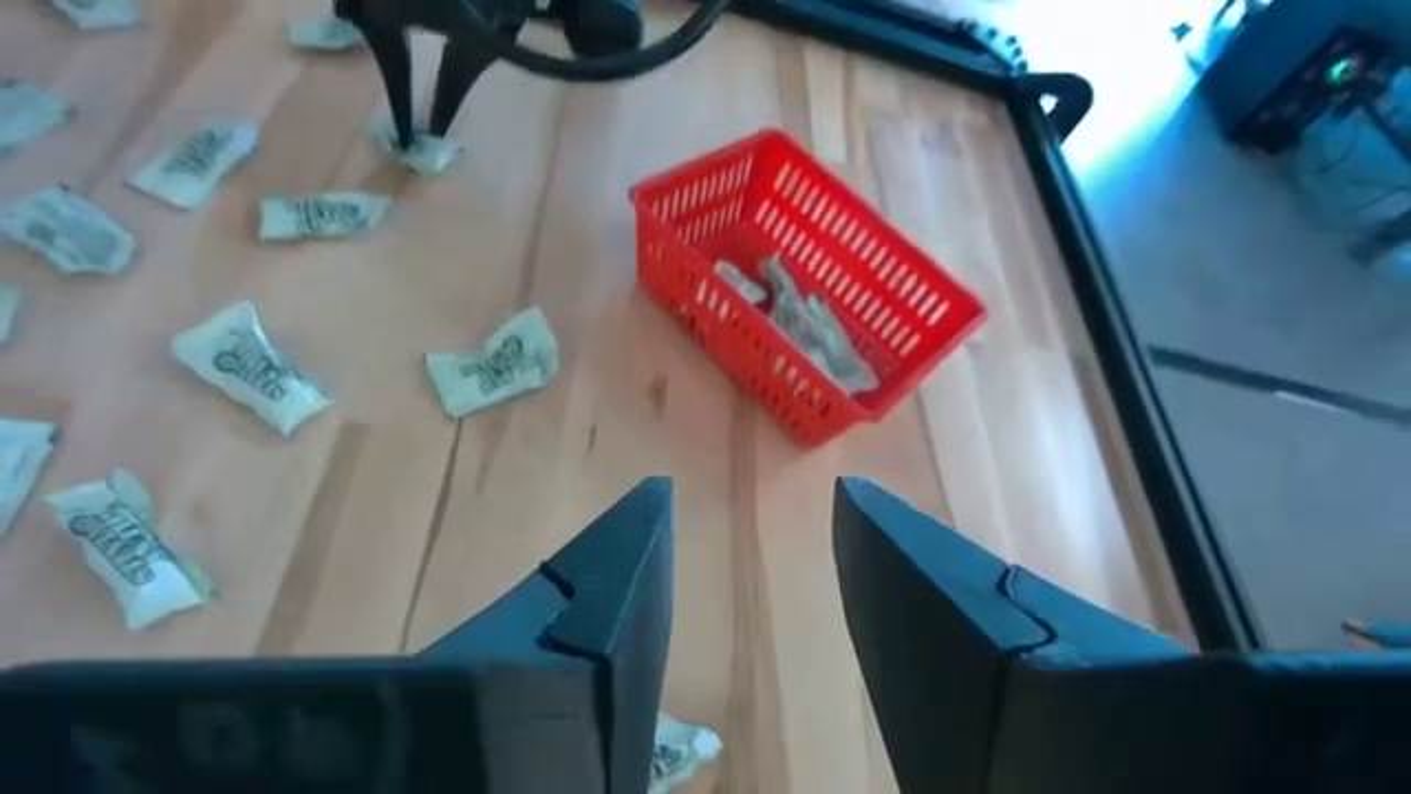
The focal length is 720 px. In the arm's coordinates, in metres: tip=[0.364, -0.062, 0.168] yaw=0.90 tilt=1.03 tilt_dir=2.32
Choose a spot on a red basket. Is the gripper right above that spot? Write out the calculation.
Red basket: pixel (746, 206)
Spot straight below the gripper: (605, 748)
Error right in the image ≈ 0.052 m
Error up in the image ≈ 0.276 m
Image right, in the arm's axes = (cos(yaw), sin(yaw)) = (cos(0.90), sin(0.90)) = (0.622, 0.783)
Image up, in the arm's axes = (-sin(yaw), cos(yaw)) = (-0.783, 0.622)
Move = error right · image right + error up · image up = 0.052 · (0.622, 0.783) + 0.276 · (-0.783, 0.622) = (-0.184, 0.212) m
New position = tip + move = (0.364, -0.062) + (-0.184, 0.212) = (0.180, 0.150) m
Distance to move = √((-0.184)² + 0.212²) = 0.281 m
Lined up (within 0.02 m)? 0.281 ≥ 0.02, so no
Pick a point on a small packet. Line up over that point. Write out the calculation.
Small packet: pixel (228, 351)
Spot straight below the gripper: (605, 748)
Error right in the image ≈ -0.161 m
Error up in the image ≈ 0.127 m
Image right, in the arm's axes = (cos(yaw), sin(yaw)) = (cos(0.90), sin(0.90)) = (0.622, 0.783)
Image up, in the arm's axes = (-sin(yaw), cos(yaw)) = (-0.783, 0.622)
Move = error right · image right + error up · image up = -0.161 · (0.622, 0.783) + 0.127 · (-0.783, 0.622) = (-0.200, -0.047) m
New position = tip + move = (0.364, -0.062) + (-0.200, -0.047) = (0.164, -0.109) m
Distance to move = √((-0.200)² + (-0.047)²) = 0.205 m
Lined up already (within 0.02 m)? 0.205 ≥ 0.02, so no
